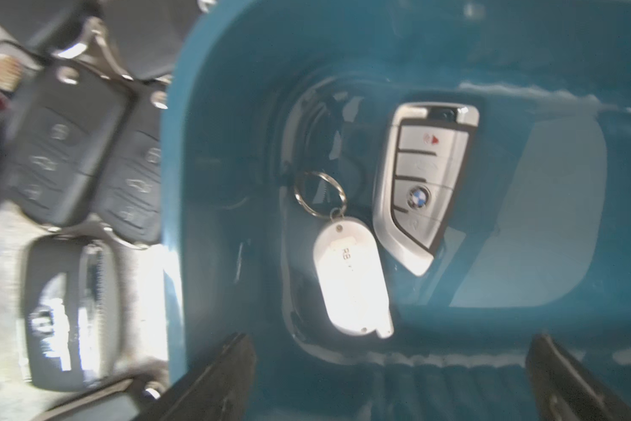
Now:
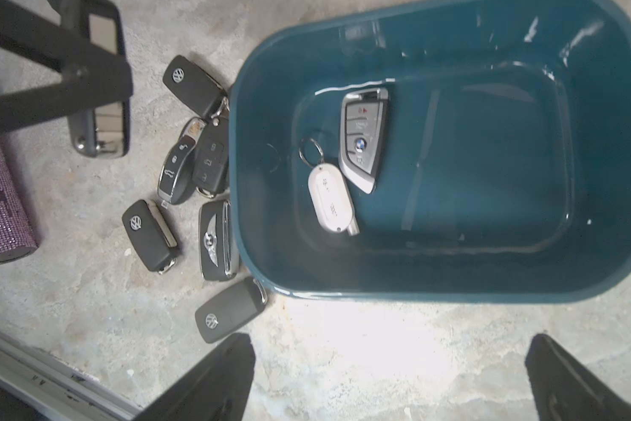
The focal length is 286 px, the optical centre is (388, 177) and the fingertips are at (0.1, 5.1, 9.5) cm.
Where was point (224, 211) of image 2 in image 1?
[87, 263]
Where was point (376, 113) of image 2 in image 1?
[453, 148]
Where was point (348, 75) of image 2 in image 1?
[403, 62]
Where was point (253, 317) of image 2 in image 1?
out of view
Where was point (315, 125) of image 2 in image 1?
[332, 145]
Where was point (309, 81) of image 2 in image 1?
[334, 57]
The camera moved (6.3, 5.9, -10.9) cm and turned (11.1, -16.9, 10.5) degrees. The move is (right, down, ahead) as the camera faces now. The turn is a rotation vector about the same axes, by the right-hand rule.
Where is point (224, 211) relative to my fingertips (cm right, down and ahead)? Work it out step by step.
In image 1: (87, 263)
Lens distortion: small
Corrected for the turn = (87, 263) rotated by (-11.1, 16.9, -10.5) degrees = (230, 342)
Shift in y = 342 − 211 = 131 px
Pixels from centre = 342 − 177 = 165 px
Depth = (focal length × move down − pixels from centre × move ahead) ÷ shift = (286 × 5.9 − 165 × (-10.9)) ÷ 131 = (1687.4 − (-1798.5)) ÷ 131 = 3485.9 ÷ 131 = 26.6 cm
Right of the camera ≈ -15.2 cm
Down from the camera ≈ 2.9 cm
Offset = (right, down, depth) − fingertips = (-15.2, 2.9, 26.6) − (0.1, 5.1, 9.5) = (-15.3, -2.2, 17.1) cm
Would the fingertips close on that exact spot? no
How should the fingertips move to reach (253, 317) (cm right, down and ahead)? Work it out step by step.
In image 1: out of view, so can't triangulate
Depth by eye ≈ 25.2 cm
Right of the camera ≈ -11.9 cm
Down from the camera ≈ 11.5 cm
Offset = (right, down, depth) − fingertips = (-11.9, 11.5, 25.2) − (0.1, 5.1, 9.5) = (-12.0, 6.4, 15.7) cm
Would the fingertips close on that exact spot? no
